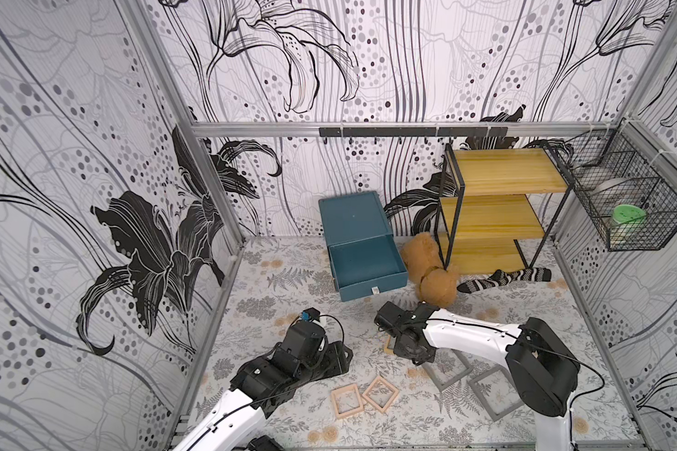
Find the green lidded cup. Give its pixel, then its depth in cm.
(627, 221), 73.2 cm
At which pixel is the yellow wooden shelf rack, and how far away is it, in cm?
(538, 174), 94.3 cm
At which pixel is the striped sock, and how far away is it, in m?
(499, 277), 1.101 m
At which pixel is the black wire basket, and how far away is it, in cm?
(638, 198), 90.6 cm
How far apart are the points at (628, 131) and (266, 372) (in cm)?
105.2
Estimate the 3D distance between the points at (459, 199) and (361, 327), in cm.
46.0
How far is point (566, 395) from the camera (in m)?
0.51
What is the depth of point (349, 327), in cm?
100.7
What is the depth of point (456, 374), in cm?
90.9
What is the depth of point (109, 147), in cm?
67.8
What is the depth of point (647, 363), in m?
0.86
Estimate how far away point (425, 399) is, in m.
0.87
